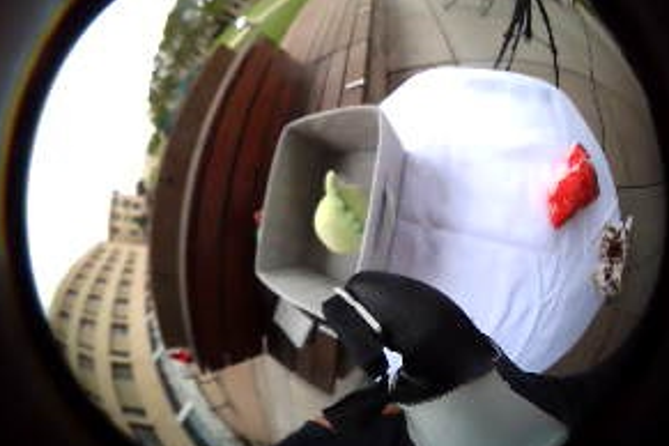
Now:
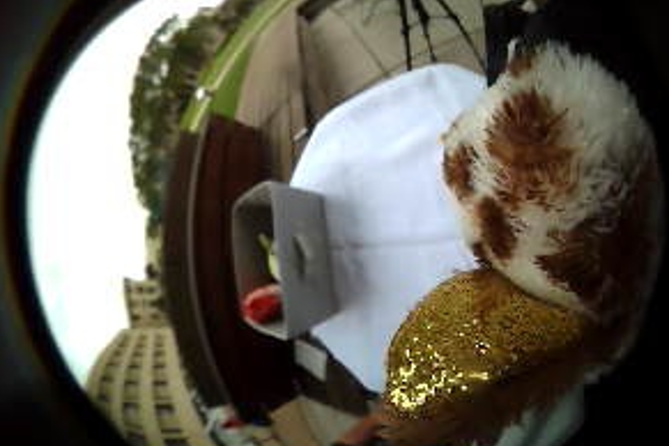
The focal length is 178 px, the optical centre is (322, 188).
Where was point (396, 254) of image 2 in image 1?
[479, 245]
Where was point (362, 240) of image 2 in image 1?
[446, 220]
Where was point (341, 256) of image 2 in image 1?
[413, 230]
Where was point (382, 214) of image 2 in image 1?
[477, 201]
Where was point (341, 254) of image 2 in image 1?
[413, 227]
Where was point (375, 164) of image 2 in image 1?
[481, 146]
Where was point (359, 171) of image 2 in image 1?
[462, 146]
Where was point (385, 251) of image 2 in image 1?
[469, 239]
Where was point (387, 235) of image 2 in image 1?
[477, 224]
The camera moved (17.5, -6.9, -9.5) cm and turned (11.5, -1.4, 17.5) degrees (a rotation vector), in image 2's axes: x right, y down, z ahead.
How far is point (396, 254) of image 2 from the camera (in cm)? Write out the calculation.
Match in image 1: (479, 245)
Lens distortion: too large to triangulate
Depth ≈ 31.9 cm
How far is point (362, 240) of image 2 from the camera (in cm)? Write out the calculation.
Match in image 1: (446, 220)
Lens distortion: too large to triangulate
Depth ≈ 37.0 cm
